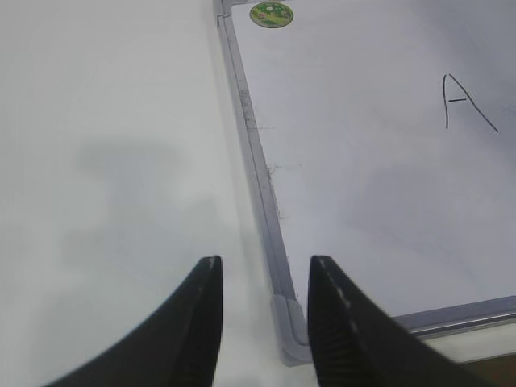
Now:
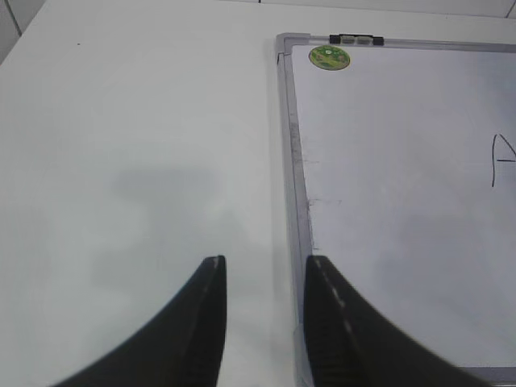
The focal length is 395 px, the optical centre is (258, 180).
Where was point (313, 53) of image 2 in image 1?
[253, 12]
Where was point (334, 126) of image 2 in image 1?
[286, 88]
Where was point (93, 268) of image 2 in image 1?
[52, 275]
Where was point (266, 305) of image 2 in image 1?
[239, 281]
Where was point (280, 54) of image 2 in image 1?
[220, 16]
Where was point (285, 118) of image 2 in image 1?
[233, 85]
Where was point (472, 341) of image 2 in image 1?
[441, 282]
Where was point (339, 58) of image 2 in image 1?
[282, 14]
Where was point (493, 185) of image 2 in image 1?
[446, 127]
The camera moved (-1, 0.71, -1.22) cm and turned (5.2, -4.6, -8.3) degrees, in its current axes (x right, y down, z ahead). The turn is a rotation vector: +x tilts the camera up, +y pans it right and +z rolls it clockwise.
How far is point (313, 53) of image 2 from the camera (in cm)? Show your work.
Match in image 1: (253, 12)
Lens distortion: small
Corrected for the turn = (253, 12) rotated by (-5.2, 4.6, 8.3) degrees = (305, 55)
Shift in x = 305 − 313 = -8 px, too small to triangulate
Depth by eye ≈ 53.0 cm
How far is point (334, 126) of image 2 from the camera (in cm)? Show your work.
Match in image 1: (286, 88)
Lens distortion: small
Corrected for the turn = (286, 88) rotated by (-5.2, 4.6, 8.3) degrees = (328, 131)
Shift in x = 328 − 334 = -6 px, too small to triangulate
Depth by eye ≈ 44.4 cm
